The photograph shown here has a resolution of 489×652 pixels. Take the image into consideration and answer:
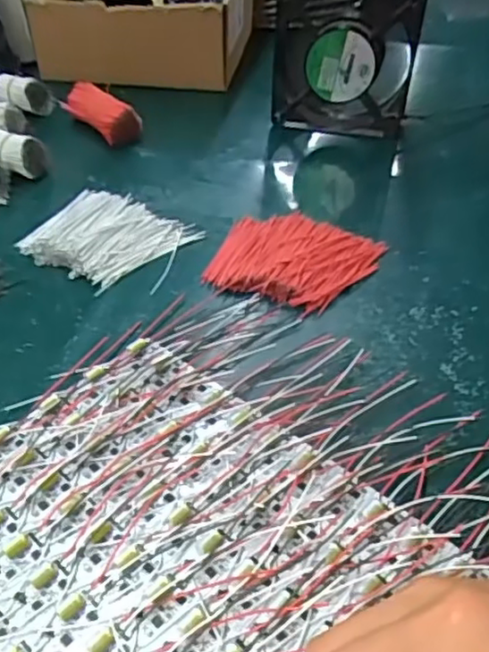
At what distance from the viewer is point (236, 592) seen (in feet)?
0.93

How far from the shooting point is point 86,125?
63.0 cm

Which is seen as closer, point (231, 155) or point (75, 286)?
point (75, 286)

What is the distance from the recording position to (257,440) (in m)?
0.35

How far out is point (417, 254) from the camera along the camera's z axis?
495 mm

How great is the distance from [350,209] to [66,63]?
347mm

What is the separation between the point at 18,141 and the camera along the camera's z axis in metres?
0.55

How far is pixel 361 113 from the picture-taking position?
0.63 meters

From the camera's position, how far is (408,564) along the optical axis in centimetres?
30.1

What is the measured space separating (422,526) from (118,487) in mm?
156

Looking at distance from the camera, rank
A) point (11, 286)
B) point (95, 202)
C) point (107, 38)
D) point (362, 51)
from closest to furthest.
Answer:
point (11, 286) < point (95, 202) < point (362, 51) < point (107, 38)

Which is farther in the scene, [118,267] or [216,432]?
[118,267]

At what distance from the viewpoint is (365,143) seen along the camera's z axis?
2.052 feet

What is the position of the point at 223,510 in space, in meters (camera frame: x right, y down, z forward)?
(-0.011, 0.095, 0.317)

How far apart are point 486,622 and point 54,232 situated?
15.30 inches

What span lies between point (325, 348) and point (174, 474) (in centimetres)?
13.5

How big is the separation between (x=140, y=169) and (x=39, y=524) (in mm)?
366

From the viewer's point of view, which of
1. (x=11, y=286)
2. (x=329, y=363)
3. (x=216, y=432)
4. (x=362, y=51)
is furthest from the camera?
(x=362, y=51)

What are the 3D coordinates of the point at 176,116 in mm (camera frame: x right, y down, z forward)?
(-70, -204, 653)

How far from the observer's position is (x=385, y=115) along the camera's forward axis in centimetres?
62.2

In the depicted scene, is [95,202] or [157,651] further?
[95,202]

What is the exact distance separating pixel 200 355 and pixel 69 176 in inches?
10.27

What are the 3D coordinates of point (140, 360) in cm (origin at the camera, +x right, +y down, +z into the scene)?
(-6.6, 2.2, 39.7)
